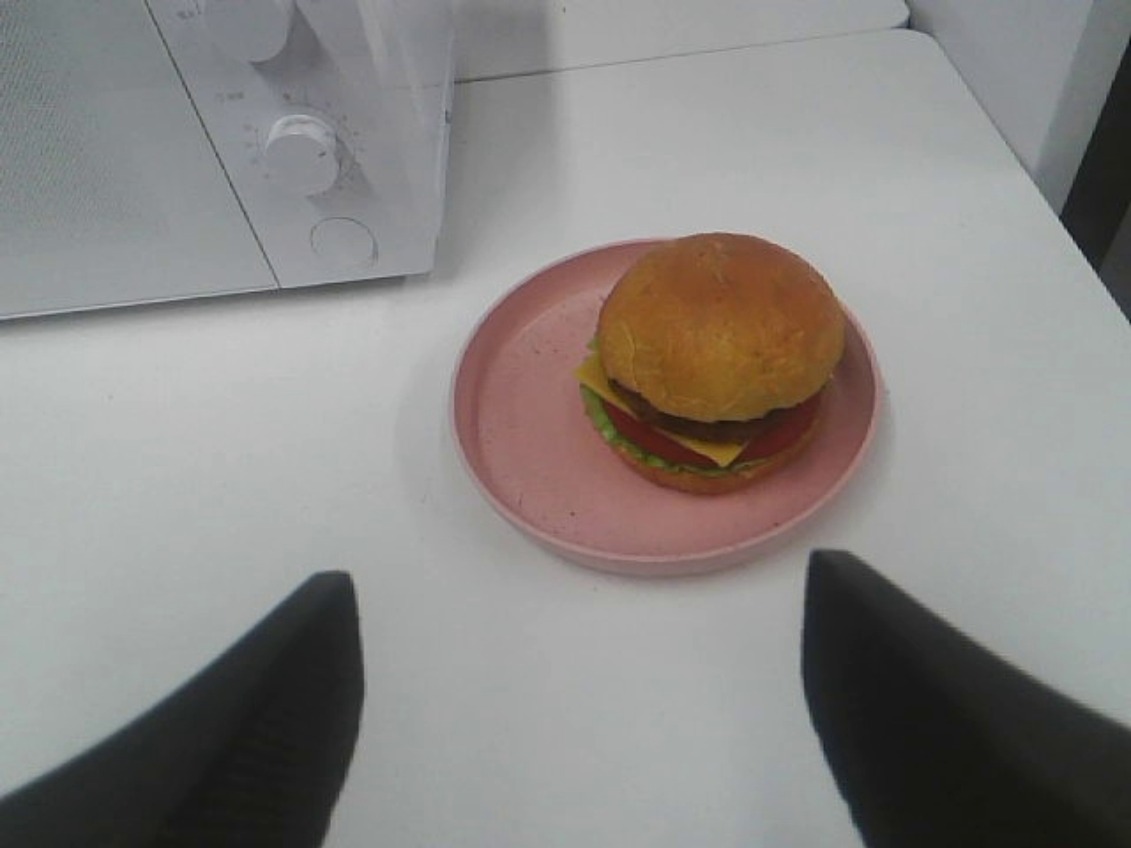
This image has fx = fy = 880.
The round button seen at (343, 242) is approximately 35mm in width.
